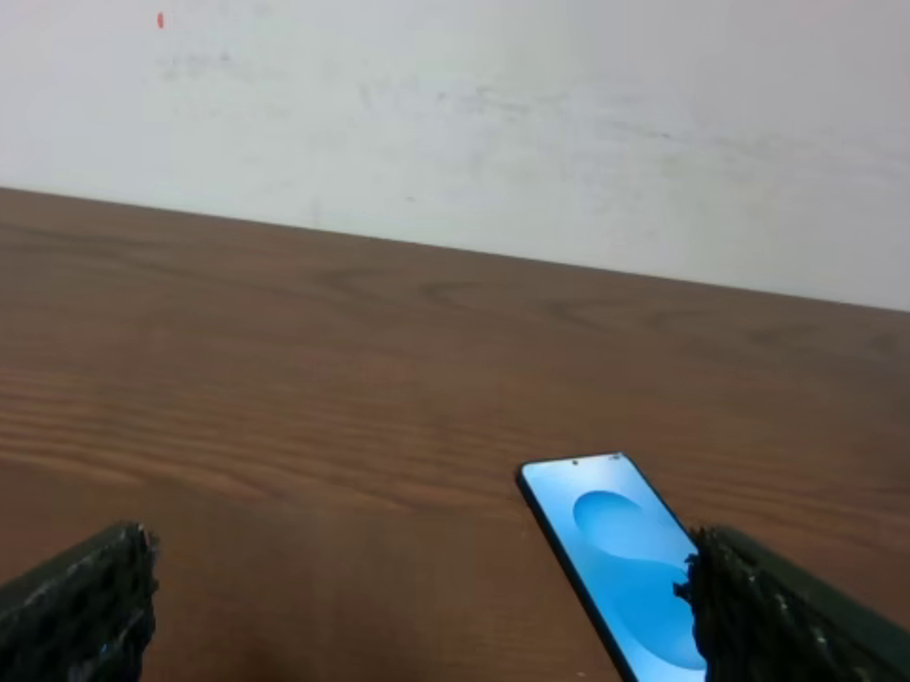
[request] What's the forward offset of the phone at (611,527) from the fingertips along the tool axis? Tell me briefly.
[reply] About 17.5 centimeters.
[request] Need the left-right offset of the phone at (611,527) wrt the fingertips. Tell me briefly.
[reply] 10.0 centimeters right to line up with the phone at (611,527).
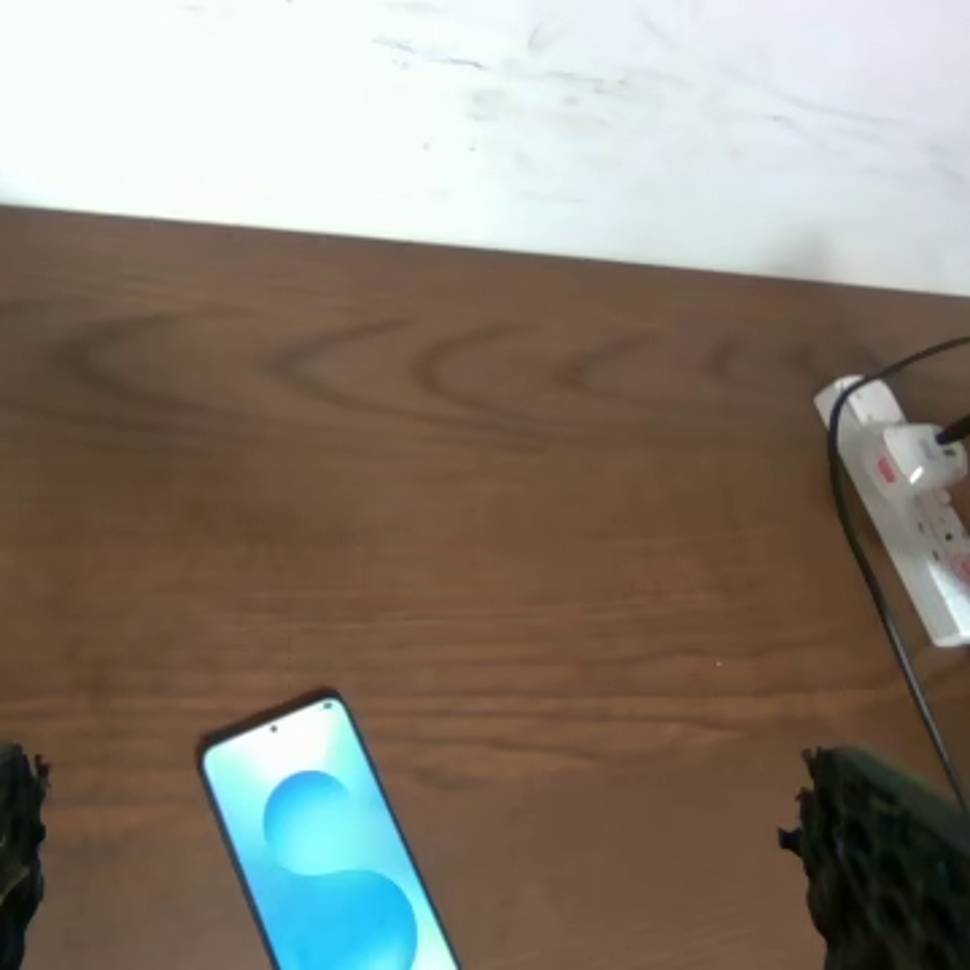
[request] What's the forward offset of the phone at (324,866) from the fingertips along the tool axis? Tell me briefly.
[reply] About 20.6 centimeters.
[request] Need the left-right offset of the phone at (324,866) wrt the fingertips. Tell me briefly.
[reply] 4.3 centimeters left to line up with the phone at (324,866).
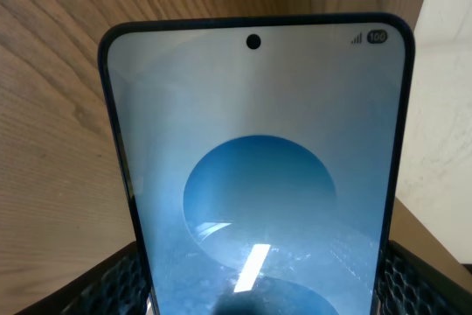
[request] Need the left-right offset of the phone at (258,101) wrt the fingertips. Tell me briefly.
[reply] 0.1 centimeters right to line up with the phone at (258,101).
